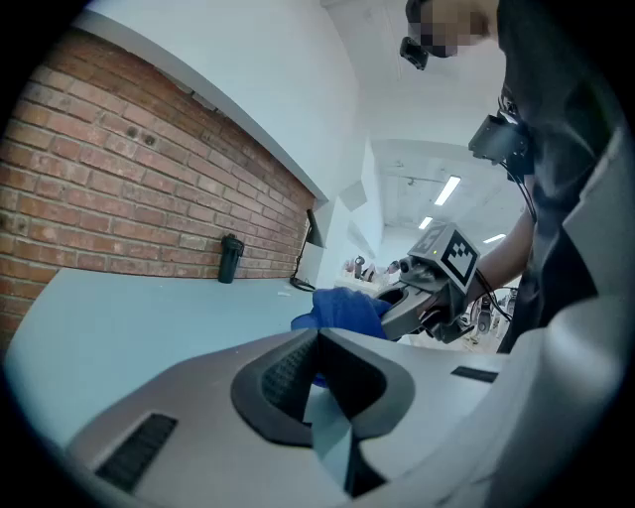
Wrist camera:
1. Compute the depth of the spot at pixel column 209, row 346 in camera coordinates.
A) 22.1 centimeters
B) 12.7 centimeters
A) 22.1 centimeters
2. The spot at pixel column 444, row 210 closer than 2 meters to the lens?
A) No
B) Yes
A) No
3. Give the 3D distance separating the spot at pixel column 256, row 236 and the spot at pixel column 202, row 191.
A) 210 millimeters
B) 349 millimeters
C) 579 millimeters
B) 349 millimeters
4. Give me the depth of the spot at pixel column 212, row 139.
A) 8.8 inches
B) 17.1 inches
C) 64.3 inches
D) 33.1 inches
B) 17.1 inches
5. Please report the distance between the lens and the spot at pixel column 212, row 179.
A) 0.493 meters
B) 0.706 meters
A) 0.493 meters
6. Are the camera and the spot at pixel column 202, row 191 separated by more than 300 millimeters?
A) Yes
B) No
A) Yes
